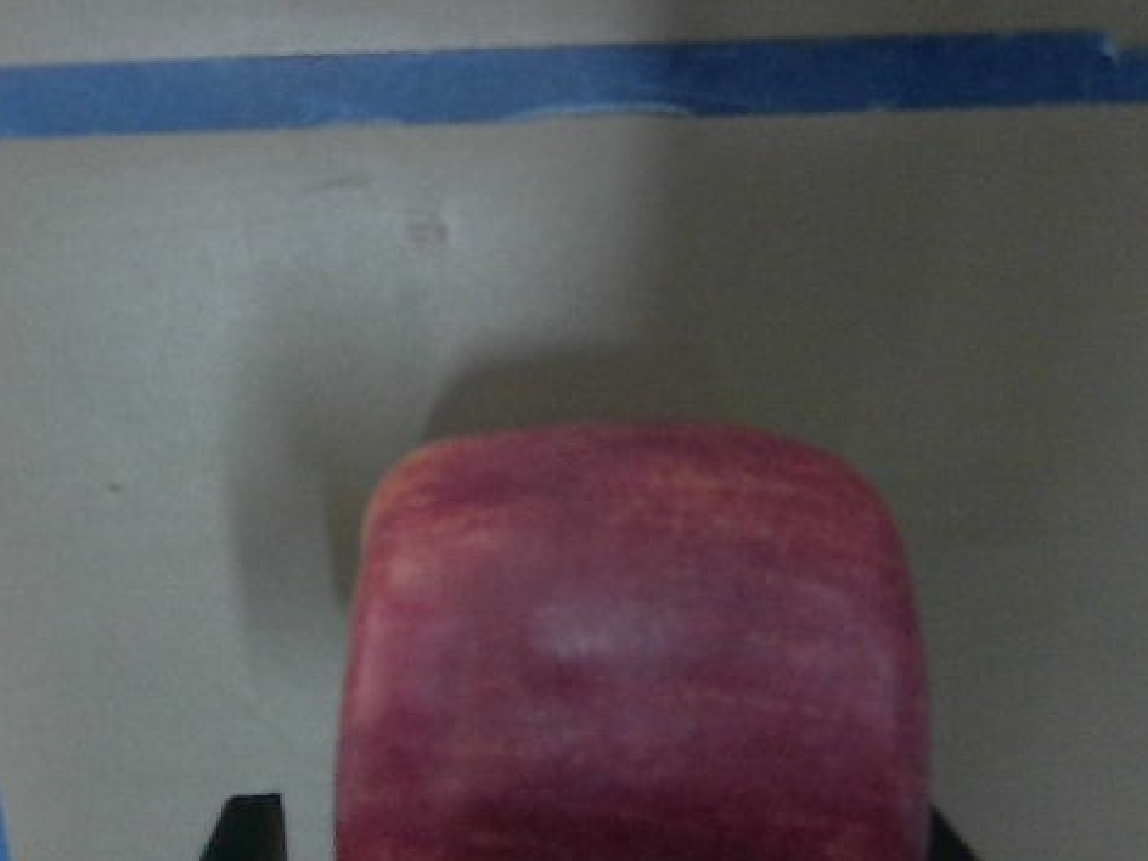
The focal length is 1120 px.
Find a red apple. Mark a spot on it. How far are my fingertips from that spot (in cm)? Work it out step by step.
Where the fingertips would meet: at (567, 831), depth ≈ 16.0 cm
Red apple: at (633, 745), depth ≈ 12.7 cm
Forward = object depth − fingertip depth = 12.7 − 16.0 = -3.3 cm
Right of the fingertips ≈ 0.5 cm
Down from the fingertips ≈ -2.2 cm
Total distance = √(forward² + right² + down²) = √((-3.3)² + 0.5² + (-2.2)²) = 4.0 cm
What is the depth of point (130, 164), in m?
0.163
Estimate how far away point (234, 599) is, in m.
0.183
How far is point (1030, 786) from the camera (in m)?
0.191
